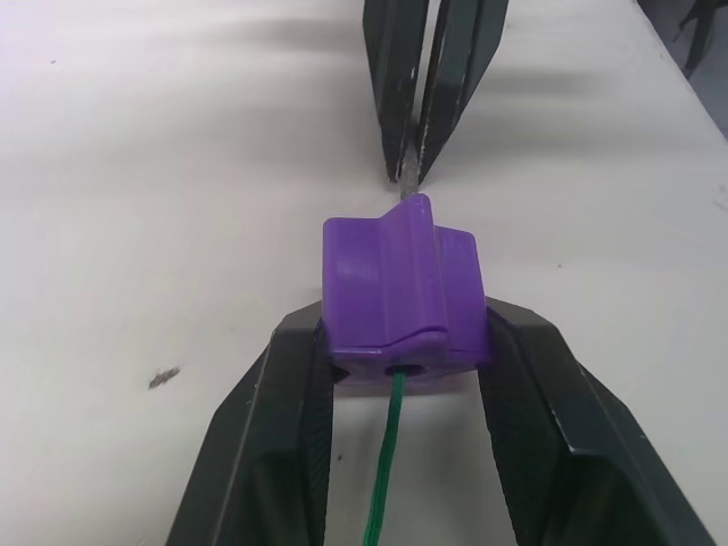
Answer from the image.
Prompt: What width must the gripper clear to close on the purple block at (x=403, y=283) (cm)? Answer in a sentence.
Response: The physical width of the purple block at (x=403, y=283) comes out to 3.1 centimeters.

